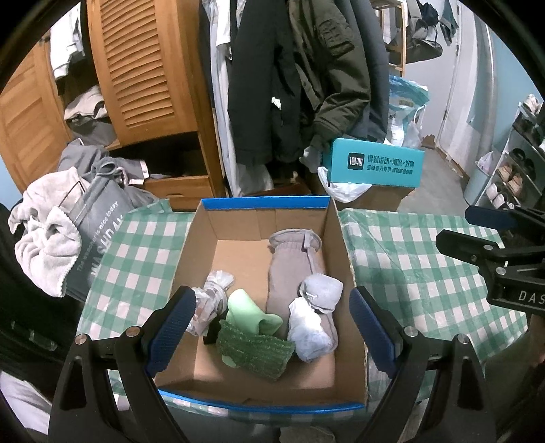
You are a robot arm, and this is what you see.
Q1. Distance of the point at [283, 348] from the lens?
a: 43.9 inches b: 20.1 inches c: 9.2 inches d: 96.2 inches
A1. c

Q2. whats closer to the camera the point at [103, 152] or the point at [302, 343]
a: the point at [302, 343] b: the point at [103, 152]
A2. a

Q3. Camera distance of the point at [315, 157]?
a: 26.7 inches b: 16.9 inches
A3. a

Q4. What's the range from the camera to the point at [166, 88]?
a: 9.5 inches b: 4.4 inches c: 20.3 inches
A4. c

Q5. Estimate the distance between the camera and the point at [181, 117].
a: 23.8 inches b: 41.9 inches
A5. a

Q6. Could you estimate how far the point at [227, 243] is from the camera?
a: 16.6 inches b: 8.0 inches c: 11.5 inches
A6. a

